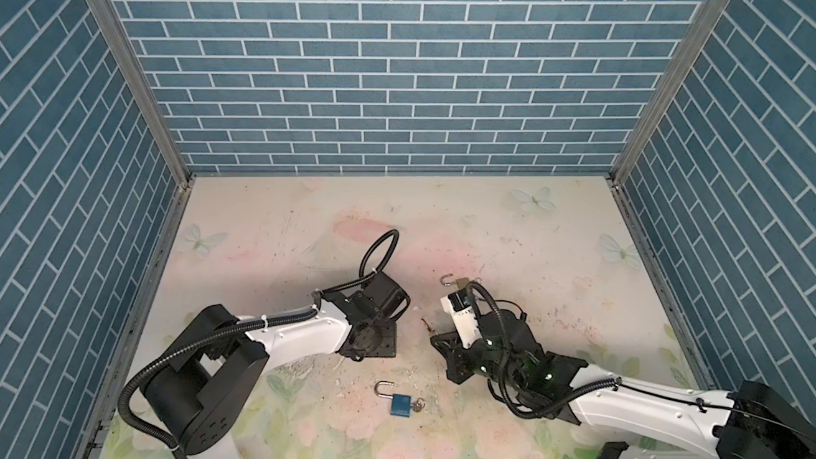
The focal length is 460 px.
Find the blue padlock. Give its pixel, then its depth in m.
(401, 405), 0.848 m
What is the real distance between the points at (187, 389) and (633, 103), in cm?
111.6
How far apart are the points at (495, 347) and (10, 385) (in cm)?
72.4
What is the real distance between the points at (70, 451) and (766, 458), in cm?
103.3
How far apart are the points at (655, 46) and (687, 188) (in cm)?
31.7
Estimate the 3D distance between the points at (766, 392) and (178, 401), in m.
0.595
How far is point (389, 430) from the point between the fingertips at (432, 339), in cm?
17.9
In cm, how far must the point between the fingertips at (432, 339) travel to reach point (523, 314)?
19.2
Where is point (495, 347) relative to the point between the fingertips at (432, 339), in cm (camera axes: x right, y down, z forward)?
7.0, -3.7, -18.6
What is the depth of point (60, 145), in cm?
80.3
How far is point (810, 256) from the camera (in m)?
0.715
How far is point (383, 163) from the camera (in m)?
1.248
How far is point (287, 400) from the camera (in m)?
0.861
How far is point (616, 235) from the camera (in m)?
1.129
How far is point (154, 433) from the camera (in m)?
0.496
